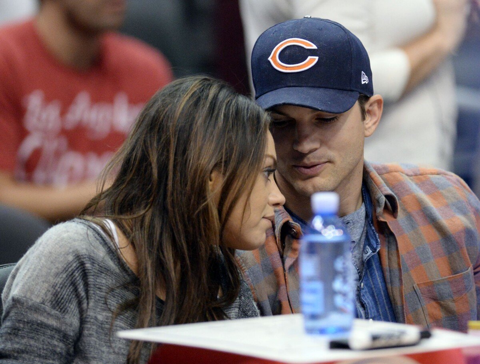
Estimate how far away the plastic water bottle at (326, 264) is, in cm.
436.3
